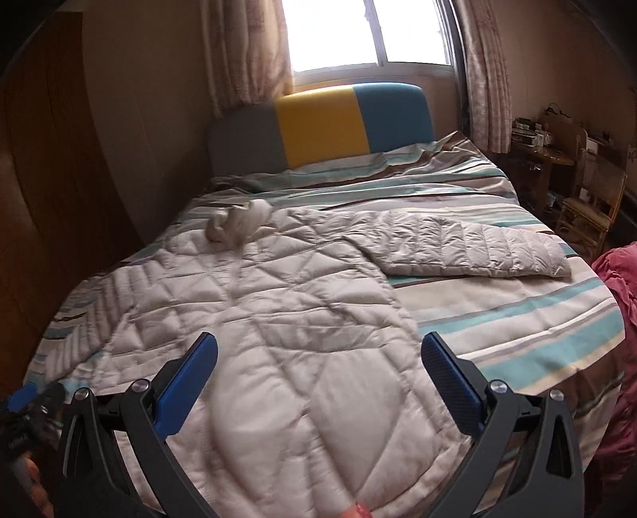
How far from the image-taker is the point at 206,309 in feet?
1.137

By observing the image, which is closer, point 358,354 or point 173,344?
point 358,354

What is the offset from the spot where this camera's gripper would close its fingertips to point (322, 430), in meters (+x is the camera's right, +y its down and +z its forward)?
(0.004, 0.101, 0.047)

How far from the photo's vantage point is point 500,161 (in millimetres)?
1212

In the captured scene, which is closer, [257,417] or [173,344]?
[257,417]

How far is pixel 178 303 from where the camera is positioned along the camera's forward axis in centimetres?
36.4

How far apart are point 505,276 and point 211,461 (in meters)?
0.477

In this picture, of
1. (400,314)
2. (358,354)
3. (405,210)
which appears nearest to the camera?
(358,354)

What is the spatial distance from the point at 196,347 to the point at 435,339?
0.107 metres

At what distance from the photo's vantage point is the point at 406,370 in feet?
0.678

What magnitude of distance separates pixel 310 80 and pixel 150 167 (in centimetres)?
113.7

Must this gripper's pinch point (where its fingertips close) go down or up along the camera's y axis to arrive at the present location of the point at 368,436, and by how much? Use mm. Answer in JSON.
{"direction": "down", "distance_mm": 100}

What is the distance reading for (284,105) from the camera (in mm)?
947

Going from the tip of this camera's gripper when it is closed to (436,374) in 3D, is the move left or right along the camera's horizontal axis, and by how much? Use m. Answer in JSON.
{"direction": "right", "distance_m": 0.051}

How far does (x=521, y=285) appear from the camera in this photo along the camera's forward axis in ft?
0.995

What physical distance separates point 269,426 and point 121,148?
1.820 metres

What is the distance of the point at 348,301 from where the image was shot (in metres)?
0.299

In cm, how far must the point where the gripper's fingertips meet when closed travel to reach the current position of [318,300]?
17.9

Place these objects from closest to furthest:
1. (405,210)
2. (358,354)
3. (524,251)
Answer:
1. (358,354)
2. (524,251)
3. (405,210)

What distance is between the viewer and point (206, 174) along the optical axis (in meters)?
1.340

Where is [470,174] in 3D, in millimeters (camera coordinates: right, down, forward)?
(587, -353, 757)

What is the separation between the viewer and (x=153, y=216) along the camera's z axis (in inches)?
59.01

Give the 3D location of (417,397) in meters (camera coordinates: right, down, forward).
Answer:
(0.089, 0.114, 0.183)

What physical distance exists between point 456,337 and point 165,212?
5.908 feet

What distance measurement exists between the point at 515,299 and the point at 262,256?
0.446 m

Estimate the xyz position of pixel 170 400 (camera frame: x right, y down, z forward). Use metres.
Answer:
(-0.051, 0.047, 0.067)
